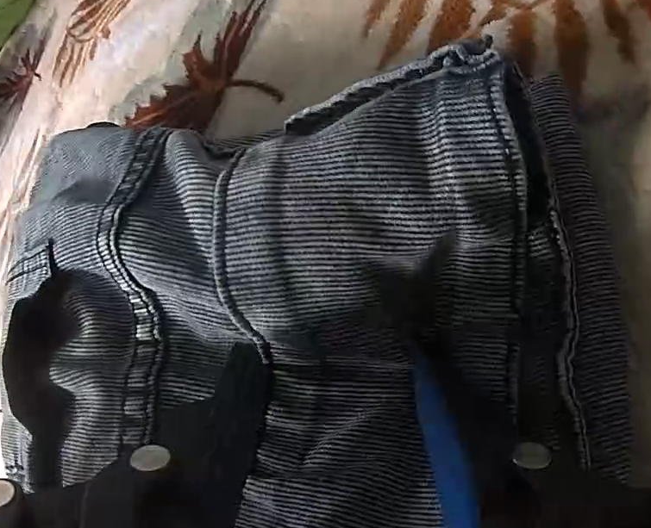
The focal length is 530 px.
depth of the pants seen at (326, 299)
Tell me briefly.
Around 11.7cm.
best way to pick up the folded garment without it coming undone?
Grip through several layers at once and lift slowly so the folds stay together.
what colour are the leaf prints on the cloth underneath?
They're mostly rusty brown, with some darker reddish ones.
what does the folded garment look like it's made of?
It looks like a sturdy woven fabric, similar to denim.
State how much farther from the camera the surface at (451, 319) is than the surface at (452, 455). Tell me briefly.
About 2.6cm further away.
Estimate how far from the lens the surface at (170, 24) is. Tell me briefly.
28.5cm, roughly.
